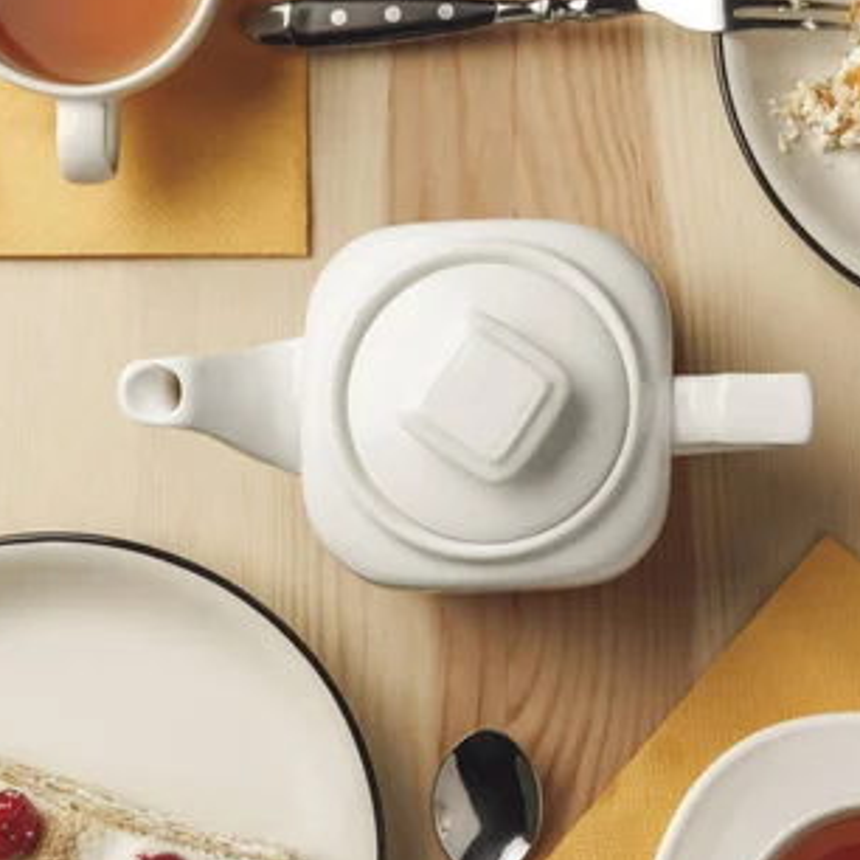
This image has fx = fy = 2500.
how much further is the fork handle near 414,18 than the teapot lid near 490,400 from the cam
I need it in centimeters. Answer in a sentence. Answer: Depth-wise, the fork handle near 414,18 exceeds the teapot lid near 490,400 by 12.2 centimeters.
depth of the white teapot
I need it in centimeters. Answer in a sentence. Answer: The white teapot lies at roughly 67.0 centimeters from the camera.
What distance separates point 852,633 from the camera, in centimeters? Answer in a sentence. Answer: The distance from the camera to point 852,633 is 79.8 centimeters.
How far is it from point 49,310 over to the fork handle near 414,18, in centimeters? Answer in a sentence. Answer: The estimated distance from the fork handle near 414,18 to point 49,310 is 15.0 centimeters.
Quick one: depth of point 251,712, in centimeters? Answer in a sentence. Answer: The camera's distance to point 251,712 comes out to 78.7 centimeters.
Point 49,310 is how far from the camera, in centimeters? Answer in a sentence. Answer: In camera coordinates, point 49,310 has a depth of 80.3 centimeters.
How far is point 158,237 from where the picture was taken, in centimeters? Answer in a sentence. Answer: In this image, the depth of point 158,237 is roughly 80.1 centimeters.
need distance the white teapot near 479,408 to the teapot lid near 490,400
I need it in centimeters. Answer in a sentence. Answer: From the white teapot near 479,408 to the teapot lid near 490,400 it is 0.4 centimeters.
